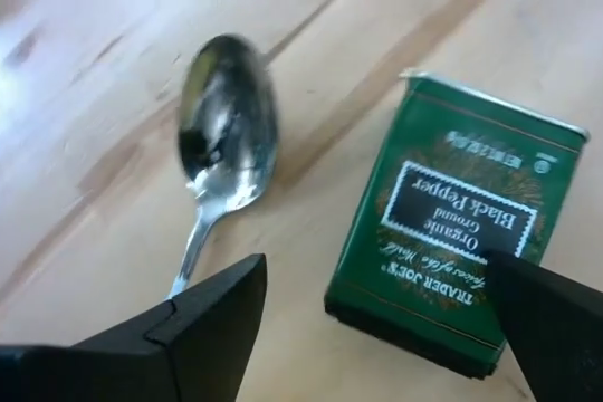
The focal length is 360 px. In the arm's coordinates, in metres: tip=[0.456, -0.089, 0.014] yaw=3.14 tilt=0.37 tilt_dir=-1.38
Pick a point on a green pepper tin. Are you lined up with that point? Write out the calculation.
Green pepper tin: at (470, 180)
Where the gripper would land: (379, 267)
Offset right in the picture ≈ 0.026 m
Offset up in the picture ≈ 0.026 m
Picture right, in the arm's axes = (cos(yaw), sin(yaw)) = (cos(3.14), sin(3.14)) = (-1.000, 0.002)
Picture up, in the arm's axes = (-sin(yaw), cos(yaw)) = (-0.002, -1.000)
Move = offset right × picture right + offset up × picture up = 0.026 × (-1.000, 0.002) + 0.026 × (-0.002, -1.000) = (-0.026, -0.026) m
New position = tip + move = (0.456, -0.089) + (-0.026, -0.026) = (0.430, -0.115) m
Distance to move = √((-0.026)² + (-0.026)²) = 0.037 m
Lined up (within 0.02 m)? 0.037 ≥ 0.02, so no
